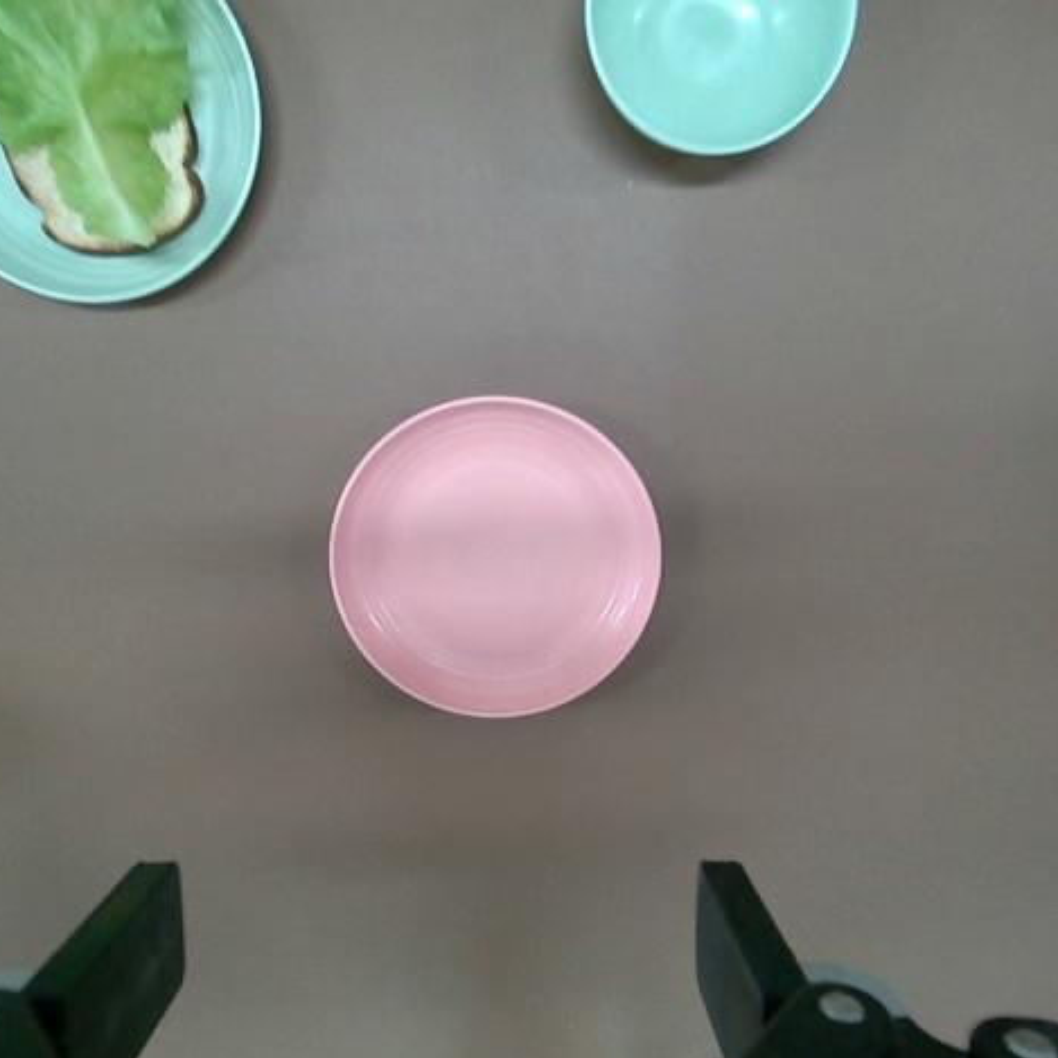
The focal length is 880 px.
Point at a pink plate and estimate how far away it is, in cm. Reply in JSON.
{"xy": [495, 558], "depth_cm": 54.7}
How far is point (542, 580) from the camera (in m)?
0.550
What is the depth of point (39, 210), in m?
0.492
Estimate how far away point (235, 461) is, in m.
0.536
